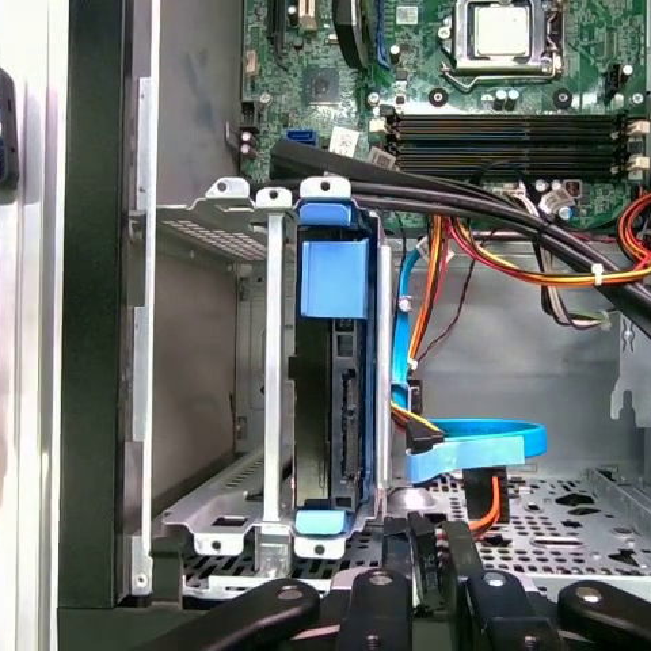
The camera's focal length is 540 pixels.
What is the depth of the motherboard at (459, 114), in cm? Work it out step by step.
True size: about 24.1 cm
Endpoints: (243, 114), (644, 114)
Apparent size = 644 - 243 = 401 px
Distance = focal length * true size / apparent size = 540 * 24.1 / 401 = 32.5 cm
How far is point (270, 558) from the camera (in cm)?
18.4
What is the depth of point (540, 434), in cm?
20.5
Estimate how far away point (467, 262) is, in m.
0.340
